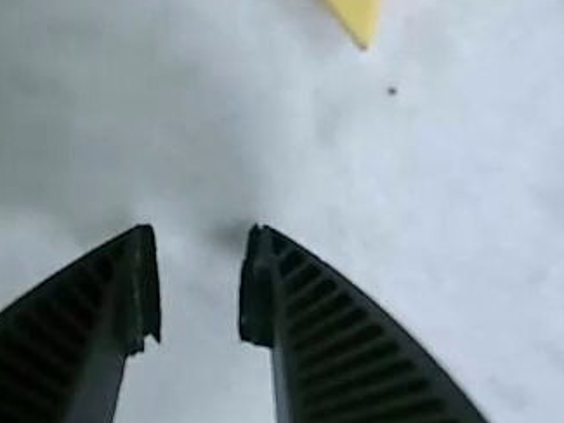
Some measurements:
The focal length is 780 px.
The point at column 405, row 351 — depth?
10.2 cm from the camera.
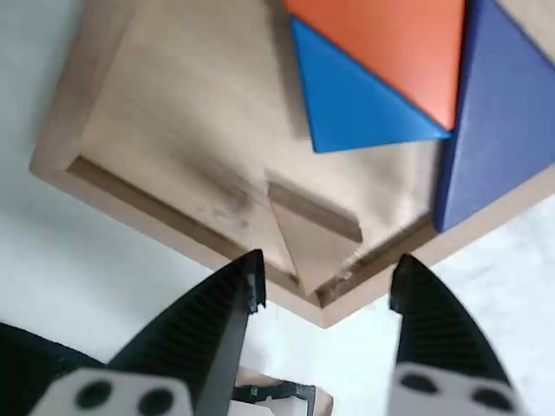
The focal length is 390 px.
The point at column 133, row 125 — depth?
11.1 cm from the camera.
